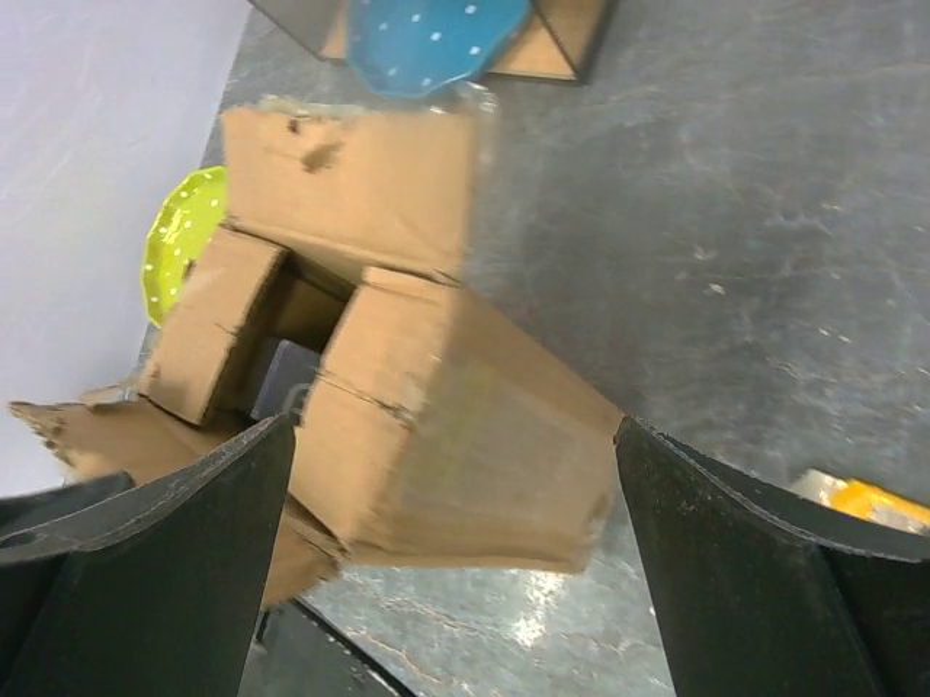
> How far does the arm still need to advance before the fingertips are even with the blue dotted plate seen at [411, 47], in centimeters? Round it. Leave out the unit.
43
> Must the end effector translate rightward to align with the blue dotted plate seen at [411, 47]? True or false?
False.
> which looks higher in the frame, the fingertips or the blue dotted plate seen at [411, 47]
The blue dotted plate seen at [411, 47].
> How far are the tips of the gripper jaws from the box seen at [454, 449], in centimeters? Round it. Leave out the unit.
6
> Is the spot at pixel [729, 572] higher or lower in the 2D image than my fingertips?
Lower.
